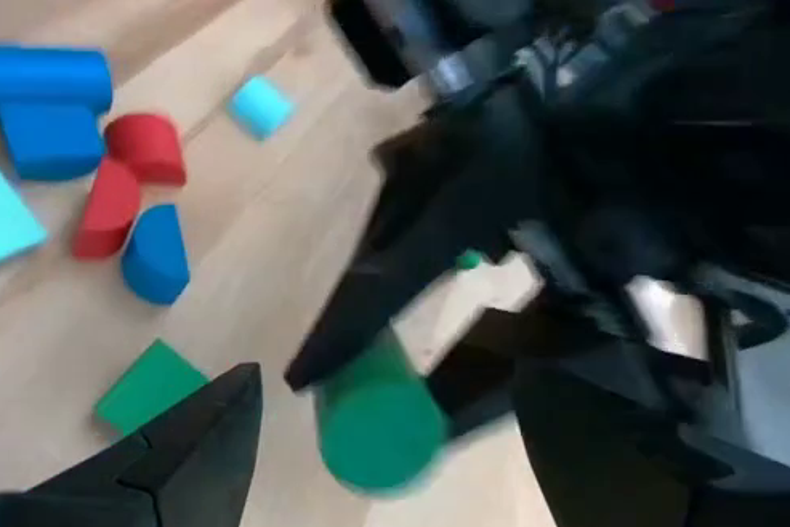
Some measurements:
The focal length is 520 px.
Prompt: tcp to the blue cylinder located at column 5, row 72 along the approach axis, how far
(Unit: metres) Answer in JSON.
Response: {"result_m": 0.146}

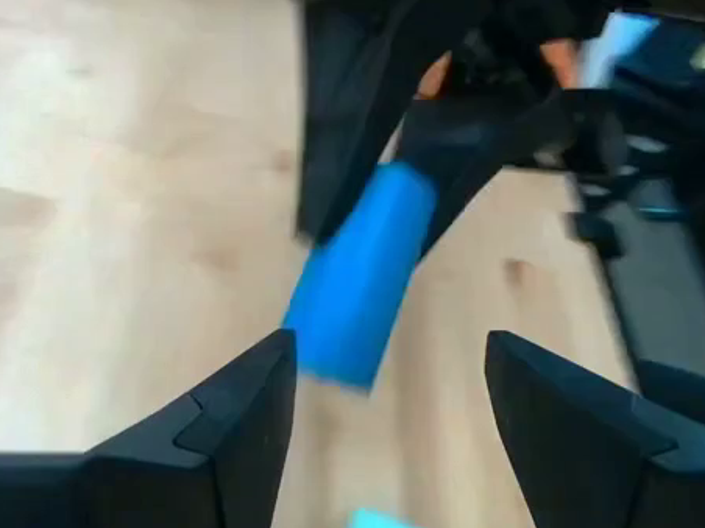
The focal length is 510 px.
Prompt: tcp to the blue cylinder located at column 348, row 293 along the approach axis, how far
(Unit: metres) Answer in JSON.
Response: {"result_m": 0.024}

